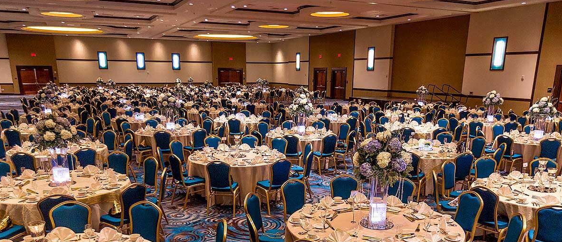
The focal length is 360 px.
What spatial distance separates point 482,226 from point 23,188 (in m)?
5.68

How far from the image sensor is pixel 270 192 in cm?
590

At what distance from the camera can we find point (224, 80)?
32.0 meters

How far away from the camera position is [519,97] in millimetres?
14179

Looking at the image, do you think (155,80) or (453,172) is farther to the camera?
(155,80)

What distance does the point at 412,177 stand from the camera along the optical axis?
644cm

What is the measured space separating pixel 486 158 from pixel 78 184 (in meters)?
6.10

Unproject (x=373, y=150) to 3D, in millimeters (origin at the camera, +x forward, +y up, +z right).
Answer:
(3277, -273, 844)

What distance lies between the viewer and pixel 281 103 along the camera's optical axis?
16.4 metres

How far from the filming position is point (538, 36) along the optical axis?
1332cm

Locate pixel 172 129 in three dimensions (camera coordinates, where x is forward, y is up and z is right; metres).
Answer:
(8.78, -0.20, -2.65)

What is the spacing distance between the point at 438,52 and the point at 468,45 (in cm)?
195

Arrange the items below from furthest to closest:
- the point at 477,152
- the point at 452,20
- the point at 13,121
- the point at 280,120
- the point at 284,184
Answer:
the point at 452,20 → the point at 280,120 → the point at 13,121 → the point at 477,152 → the point at 284,184

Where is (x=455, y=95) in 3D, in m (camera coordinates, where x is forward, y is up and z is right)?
(17.08, 1.22, 8.30)

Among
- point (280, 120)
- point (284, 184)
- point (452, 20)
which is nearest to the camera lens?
point (284, 184)

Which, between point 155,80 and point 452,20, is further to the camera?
point 155,80

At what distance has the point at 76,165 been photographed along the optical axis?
6.00 m

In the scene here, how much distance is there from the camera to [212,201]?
6.19m

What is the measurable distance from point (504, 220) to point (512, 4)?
11.7m

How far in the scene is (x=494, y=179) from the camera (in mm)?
4868

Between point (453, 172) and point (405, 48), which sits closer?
point (453, 172)

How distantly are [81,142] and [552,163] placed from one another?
8.36m

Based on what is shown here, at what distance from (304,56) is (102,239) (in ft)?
83.5
